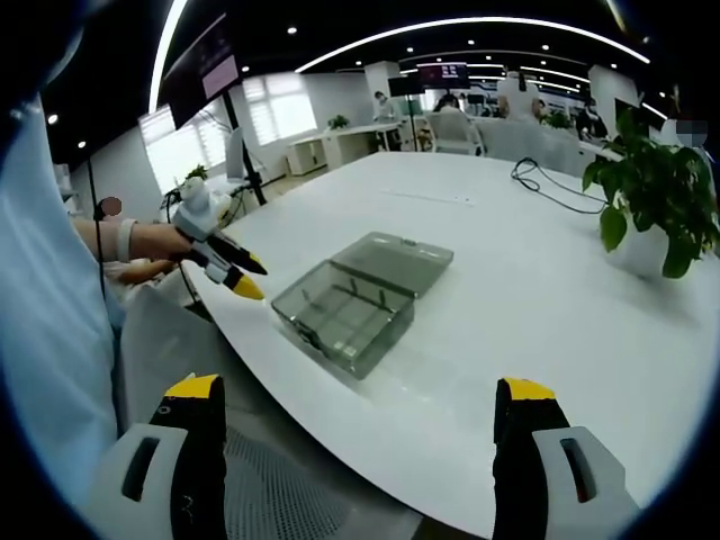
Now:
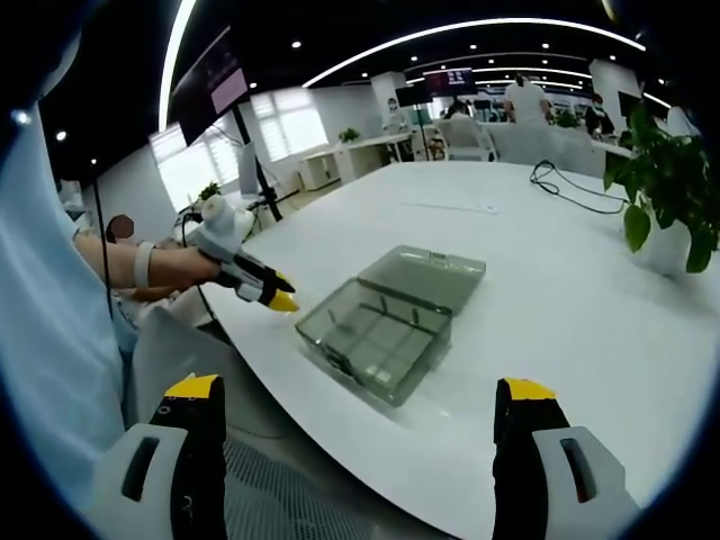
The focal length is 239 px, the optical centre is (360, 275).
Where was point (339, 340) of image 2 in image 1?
[311, 317]
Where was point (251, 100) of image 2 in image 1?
[242, 83]
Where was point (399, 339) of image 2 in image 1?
[366, 317]
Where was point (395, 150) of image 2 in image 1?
[383, 138]
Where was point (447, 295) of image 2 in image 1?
[413, 279]
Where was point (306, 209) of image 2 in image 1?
[289, 194]
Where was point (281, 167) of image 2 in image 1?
[269, 151]
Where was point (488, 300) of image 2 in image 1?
[454, 286]
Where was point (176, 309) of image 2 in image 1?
[163, 289]
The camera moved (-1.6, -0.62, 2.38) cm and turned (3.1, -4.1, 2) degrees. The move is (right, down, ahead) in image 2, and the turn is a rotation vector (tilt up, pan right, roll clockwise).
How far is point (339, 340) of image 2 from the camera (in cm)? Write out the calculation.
In image 1: (311, 317)
Lens distortion: small
With the camera's turn undone = (311, 317) rotated by (-3.1, 4.1, -2) degrees = (330, 331)
Disparity in x = 330 − 339 = -9 px, too small to triangulate
Depth ≈ 31.6 cm
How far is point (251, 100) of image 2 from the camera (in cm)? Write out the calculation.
In image 1: (242, 83)
Lens distortion: too large to triangulate
Depth ≈ 357.5 cm
